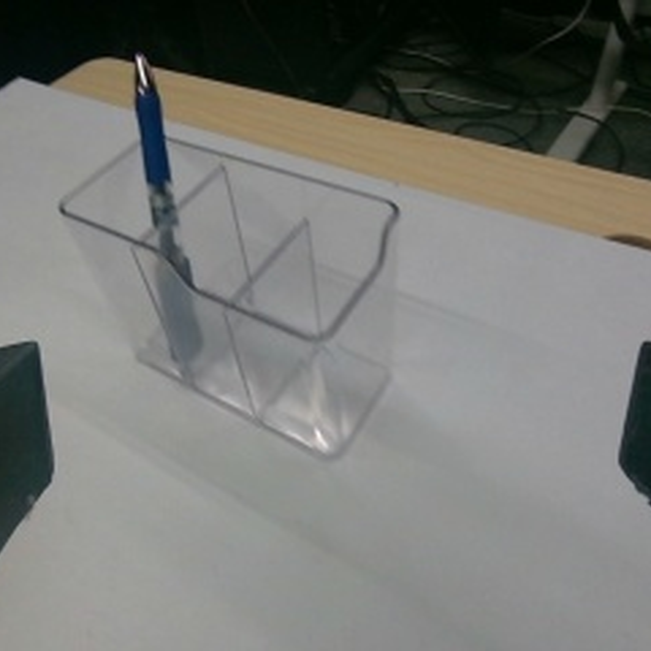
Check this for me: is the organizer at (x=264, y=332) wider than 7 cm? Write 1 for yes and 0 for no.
1

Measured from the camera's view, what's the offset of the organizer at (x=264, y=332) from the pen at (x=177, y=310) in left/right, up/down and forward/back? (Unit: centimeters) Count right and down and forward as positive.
3.6, 0.8, -3.3

